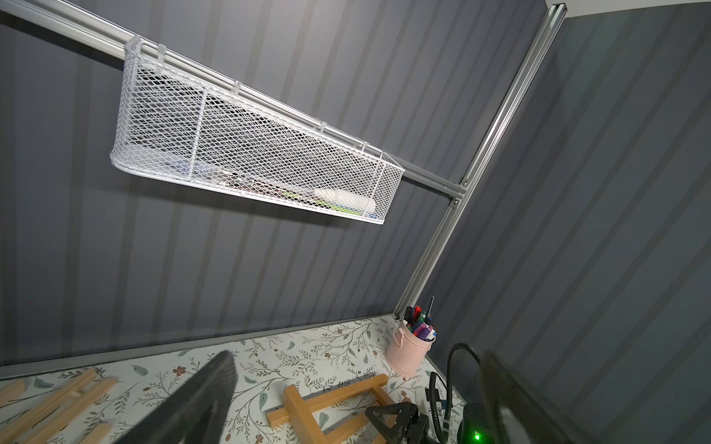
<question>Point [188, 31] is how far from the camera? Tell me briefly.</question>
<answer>Its depth is about 0.317 meters.</answer>
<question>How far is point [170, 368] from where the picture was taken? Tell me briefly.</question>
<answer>0.441 meters or so.</answer>
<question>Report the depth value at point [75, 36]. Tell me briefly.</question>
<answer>About 0.261 meters.</answer>
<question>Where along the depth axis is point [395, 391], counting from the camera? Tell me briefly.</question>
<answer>Around 0.588 meters.</answer>
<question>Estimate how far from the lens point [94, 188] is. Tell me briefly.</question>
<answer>Its depth is about 0.339 meters.</answer>
